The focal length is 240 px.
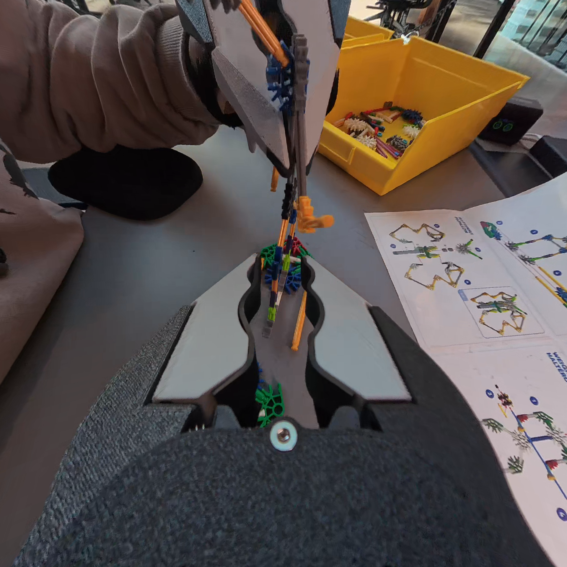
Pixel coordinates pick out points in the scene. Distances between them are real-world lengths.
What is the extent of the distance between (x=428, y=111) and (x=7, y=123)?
62.7 cm

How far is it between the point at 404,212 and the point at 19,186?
408mm

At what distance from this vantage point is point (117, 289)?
0.757 ft

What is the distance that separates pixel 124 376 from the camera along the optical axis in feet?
0.22

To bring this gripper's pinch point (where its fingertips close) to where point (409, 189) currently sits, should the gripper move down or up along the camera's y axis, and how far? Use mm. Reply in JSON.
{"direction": "up", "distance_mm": 126}

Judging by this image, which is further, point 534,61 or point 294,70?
point 534,61

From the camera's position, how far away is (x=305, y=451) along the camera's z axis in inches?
1.95

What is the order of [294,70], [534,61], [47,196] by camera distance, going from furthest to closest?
1. [534,61]
2. [47,196]
3. [294,70]

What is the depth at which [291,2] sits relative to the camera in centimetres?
11.7

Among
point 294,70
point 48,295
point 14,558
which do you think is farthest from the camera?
point 48,295

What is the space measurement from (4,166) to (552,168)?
72.2 cm

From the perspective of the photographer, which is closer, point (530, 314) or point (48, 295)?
point (48, 295)

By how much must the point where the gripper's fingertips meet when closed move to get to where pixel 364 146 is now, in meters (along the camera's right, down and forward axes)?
(0.105, -0.164, 0.158)

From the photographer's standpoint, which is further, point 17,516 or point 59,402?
point 59,402

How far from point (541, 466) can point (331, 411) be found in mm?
229

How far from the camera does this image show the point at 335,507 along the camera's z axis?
0.04 m

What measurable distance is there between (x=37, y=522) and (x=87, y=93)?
352 millimetres

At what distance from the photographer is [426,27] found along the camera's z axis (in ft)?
10.16

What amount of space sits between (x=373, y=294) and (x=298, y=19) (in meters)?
0.21

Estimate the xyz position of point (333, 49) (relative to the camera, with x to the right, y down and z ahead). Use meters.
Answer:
(0.024, -0.114, 0.116)

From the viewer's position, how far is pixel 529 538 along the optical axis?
4.2 cm

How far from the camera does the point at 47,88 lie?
23.9 cm

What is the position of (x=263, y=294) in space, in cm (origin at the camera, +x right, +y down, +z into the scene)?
(-2.0, 1.1, 24.1)

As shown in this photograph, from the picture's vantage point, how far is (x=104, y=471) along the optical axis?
0.05 m

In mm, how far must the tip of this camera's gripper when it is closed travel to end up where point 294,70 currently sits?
92

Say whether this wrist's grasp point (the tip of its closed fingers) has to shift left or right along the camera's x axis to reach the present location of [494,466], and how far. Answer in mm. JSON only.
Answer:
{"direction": "right", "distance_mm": 45}

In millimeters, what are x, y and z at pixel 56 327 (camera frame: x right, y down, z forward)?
(-197, 38, 206)
